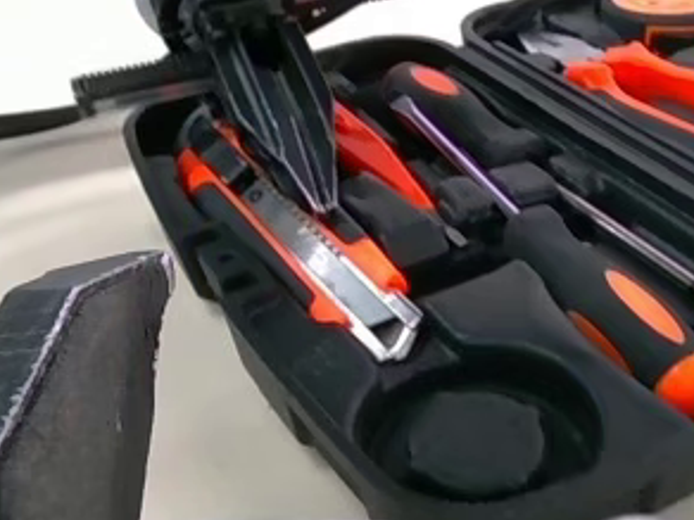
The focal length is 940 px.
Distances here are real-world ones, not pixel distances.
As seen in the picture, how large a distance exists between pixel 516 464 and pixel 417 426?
0.089ft

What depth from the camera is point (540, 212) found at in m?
0.280

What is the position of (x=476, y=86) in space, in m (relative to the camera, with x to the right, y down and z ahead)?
(0.051, -0.069, 0.365)

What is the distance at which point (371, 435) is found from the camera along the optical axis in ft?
0.742

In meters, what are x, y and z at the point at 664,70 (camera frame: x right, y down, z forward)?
(0.121, -0.073, 0.349)

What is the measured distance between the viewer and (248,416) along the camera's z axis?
0.866 feet

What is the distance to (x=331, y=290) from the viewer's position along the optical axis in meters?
0.261

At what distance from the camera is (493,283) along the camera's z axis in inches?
10.19

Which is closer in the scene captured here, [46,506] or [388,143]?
[46,506]

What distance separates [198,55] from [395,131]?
76 millimetres

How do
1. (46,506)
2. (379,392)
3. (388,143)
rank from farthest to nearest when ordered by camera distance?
(388,143), (379,392), (46,506)

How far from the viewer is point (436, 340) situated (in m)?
0.247

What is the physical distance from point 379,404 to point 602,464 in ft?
0.187

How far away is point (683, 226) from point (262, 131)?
0.133m

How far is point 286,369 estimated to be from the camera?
0.242 metres

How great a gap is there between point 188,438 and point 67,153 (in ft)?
0.632

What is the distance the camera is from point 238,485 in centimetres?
24.3

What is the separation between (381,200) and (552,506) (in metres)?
0.128

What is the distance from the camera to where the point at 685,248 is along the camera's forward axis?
26.9 centimetres

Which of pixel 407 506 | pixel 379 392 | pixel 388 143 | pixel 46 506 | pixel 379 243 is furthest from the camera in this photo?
pixel 388 143

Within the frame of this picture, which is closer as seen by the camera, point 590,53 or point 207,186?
point 207,186

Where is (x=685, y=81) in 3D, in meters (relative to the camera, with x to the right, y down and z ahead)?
(0.126, -0.067, 0.342)

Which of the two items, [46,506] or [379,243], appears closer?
[46,506]
